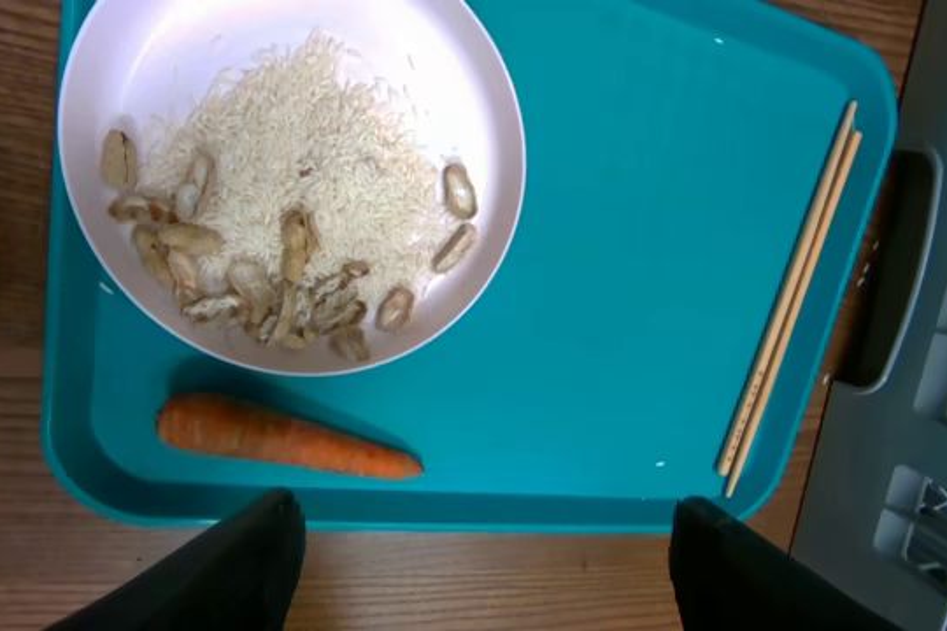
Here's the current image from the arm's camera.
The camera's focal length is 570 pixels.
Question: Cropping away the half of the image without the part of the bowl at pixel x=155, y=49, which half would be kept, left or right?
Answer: Left

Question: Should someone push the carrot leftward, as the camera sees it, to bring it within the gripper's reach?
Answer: No

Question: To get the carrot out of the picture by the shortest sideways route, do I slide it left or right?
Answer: Left

